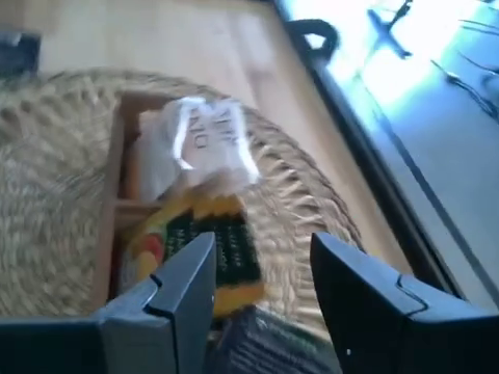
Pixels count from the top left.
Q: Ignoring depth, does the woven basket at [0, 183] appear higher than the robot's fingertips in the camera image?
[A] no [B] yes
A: [B] yes
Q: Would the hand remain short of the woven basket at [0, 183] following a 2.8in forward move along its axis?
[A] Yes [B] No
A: [A] Yes
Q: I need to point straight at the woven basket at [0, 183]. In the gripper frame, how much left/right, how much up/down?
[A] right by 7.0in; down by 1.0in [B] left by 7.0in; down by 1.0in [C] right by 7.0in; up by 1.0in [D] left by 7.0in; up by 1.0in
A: [B] left by 7.0in; down by 1.0in
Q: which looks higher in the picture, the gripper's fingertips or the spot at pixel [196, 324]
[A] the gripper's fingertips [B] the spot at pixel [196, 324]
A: [A] the gripper's fingertips
